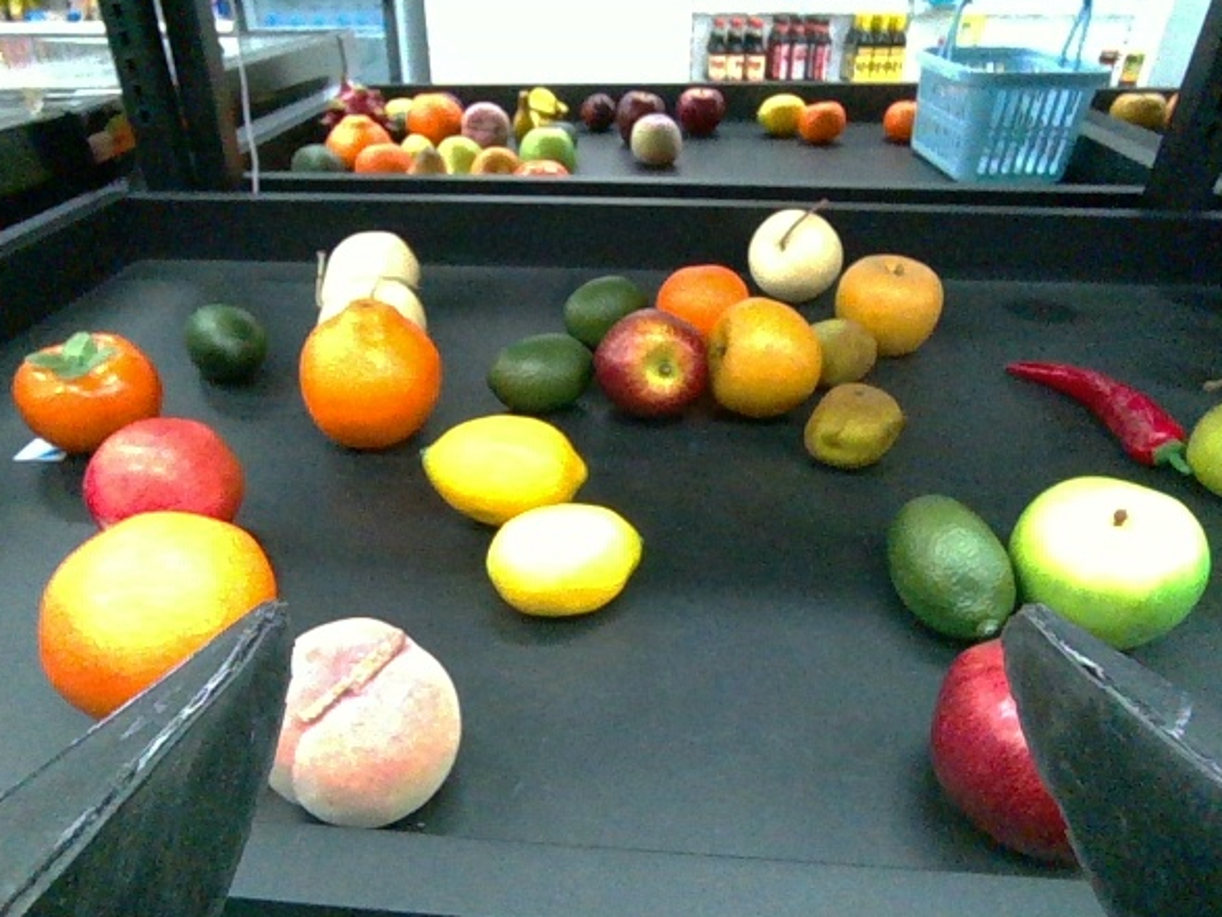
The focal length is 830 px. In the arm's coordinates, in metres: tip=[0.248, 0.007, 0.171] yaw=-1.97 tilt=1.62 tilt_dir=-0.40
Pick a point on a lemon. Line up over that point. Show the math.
Lemon: at (564, 560)
Where the gripper would land: below the image
Gap right in the image ≈ -0.020 m
Gap up in the image ≈ 0.282 m
Image right, in the arm's axes = (cos(yaw), sin(yaw)) = (cos(-1.97), sin(-1.97)) = (-0.389, -0.921)
Image up, in the arm's axes = (-sin(yaw), cos(yaw)) = (0.921, -0.389)
Move = gap right * image right + gap up * image up = -0.020 * (-0.389, -0.921) + 0.282 * (0.921, -0.389) = (0.268, -0.091) m
Target = tip + move = (0.248, 0.007) + (0.268, -0.091) = (0.516, -0.084) m
Length of the move = sqrt(0.268^2 + (-0.091)^2) = 0.283 m
Lined up to begin with (within 0.02 m)? 0.283 >= 0.02, so no
